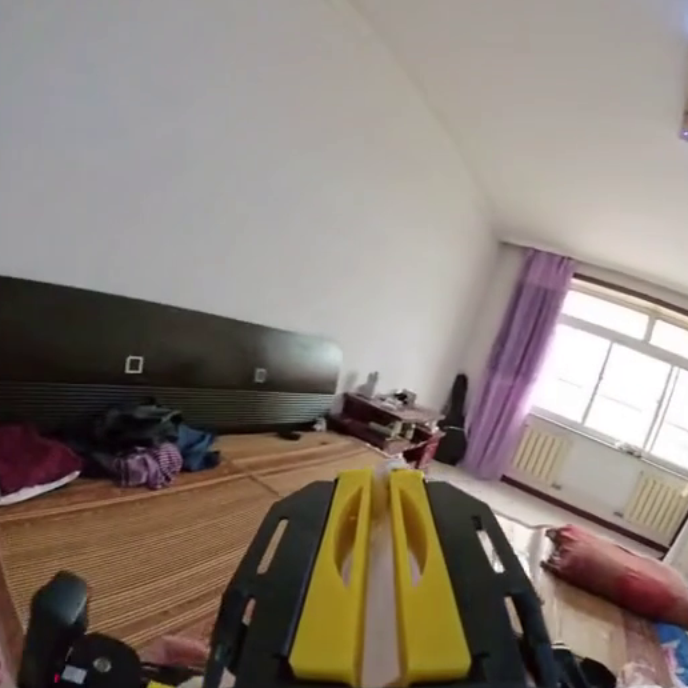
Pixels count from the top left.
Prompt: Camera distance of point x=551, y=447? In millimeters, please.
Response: Estimated at 3319mm.

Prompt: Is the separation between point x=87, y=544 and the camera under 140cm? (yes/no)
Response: Yes

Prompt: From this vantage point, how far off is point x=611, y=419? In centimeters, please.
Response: Looks like 311.9cm.

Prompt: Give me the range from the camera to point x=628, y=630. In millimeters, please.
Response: The depth is 592mm.

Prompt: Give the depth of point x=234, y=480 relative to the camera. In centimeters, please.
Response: 105.5cm from the camera.

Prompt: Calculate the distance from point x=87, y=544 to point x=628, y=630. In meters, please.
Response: My estimate is 1.309m.

